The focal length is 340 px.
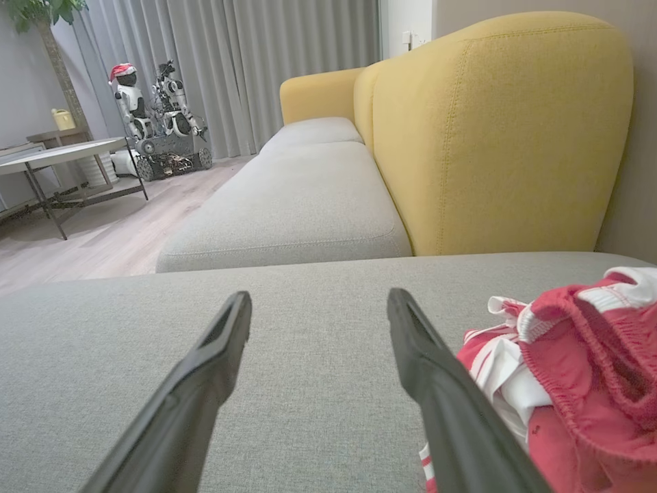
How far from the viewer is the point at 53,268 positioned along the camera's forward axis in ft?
5.007

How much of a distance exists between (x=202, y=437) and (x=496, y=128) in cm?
58.1

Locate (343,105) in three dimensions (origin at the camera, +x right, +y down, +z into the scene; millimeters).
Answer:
(111, -1107, 2745)

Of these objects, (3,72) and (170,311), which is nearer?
(170,311)

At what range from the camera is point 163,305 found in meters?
0.429

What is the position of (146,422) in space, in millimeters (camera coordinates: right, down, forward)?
(-35, 34, 60)

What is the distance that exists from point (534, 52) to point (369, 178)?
54.7 centimetres

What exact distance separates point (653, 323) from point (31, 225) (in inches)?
121.36

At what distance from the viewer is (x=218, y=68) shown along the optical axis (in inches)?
136.32

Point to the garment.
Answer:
(615,370)

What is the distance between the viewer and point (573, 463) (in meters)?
0.182

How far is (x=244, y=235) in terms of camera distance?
71.5cm

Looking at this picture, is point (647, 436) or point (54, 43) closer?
point (647, 436)

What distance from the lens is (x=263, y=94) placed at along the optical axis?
11.738 ft

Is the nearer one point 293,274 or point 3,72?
point 293,274

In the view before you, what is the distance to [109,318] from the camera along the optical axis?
16.34 inches

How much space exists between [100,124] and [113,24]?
95.6 cm

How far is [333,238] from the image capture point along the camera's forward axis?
0.681 m
